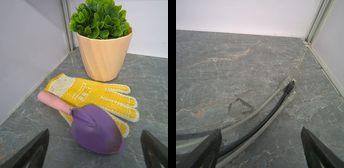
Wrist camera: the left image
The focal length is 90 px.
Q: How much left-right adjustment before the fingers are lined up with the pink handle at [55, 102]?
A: 7.8 cm left
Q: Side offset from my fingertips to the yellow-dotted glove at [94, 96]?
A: 0.8 cm right
